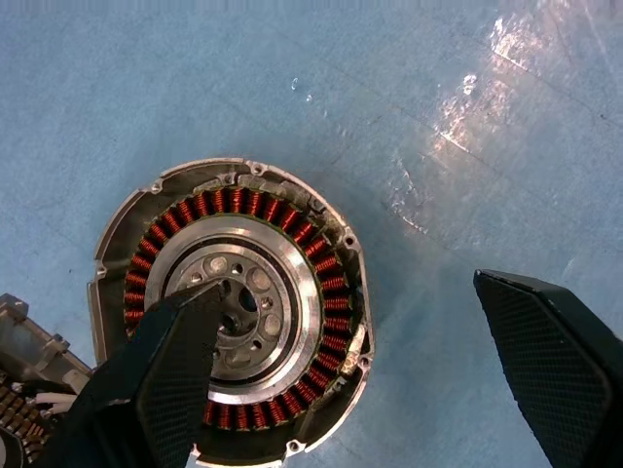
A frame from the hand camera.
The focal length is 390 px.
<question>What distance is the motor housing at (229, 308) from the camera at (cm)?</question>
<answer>The depth is 12.5 cm.</answer>
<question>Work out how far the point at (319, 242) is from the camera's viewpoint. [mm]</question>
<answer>Around 119 mm.</answer>
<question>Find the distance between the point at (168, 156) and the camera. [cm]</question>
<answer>14.6 cm or so.</answer>
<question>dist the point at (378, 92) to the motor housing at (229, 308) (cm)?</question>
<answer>Straight line: 9.2 cm.</answer>
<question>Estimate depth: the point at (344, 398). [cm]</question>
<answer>The point at (344, 398) sits about 11.8 cm away.</answer>
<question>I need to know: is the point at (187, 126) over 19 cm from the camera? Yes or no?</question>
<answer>no</answer>
